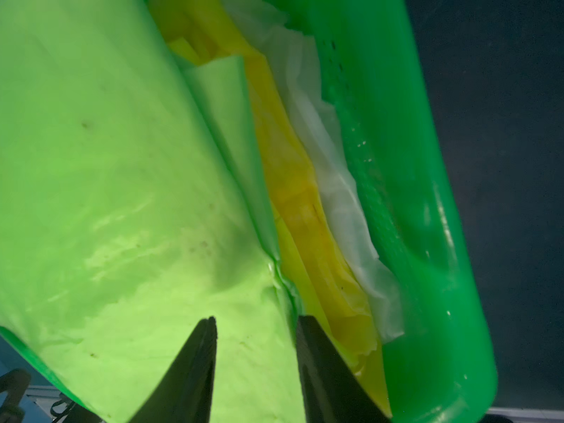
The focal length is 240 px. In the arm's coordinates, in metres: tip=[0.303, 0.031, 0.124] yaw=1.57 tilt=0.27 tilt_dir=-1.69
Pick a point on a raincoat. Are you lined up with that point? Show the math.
Raincoat: pixel (77, 183)
Where the gripper would land: (267, 317)
Offset right in the picture ≈ -0.073 m
Offset up in the picture ≈ 0.055 m
Picture right, in the arm's axes = (cos(yaw), sin(yaw)) = (cos(1.57), sin(1.57)) = (0.001, 1.000)
Picture up, in the arm's axes = (-sin(yaw), cos(yaw)) = (-1.000, 0.001)
Move = offset right * picture right + offset up * picture up = -0.073 * (0.001, 1.000) + 0.055 * (-1.000, 0.001) = (-0.055, -0.073) m
Target = tip + move = (0.303, 0.031) + (-0.055, -0.073) = (0.248, -0.042) m
Distance to move = sqrt((-0.055)^2 + (-0.073)^2) = 0.091 m
Lined up (within 0.02 m)? 0.091 >= 0.02, so no
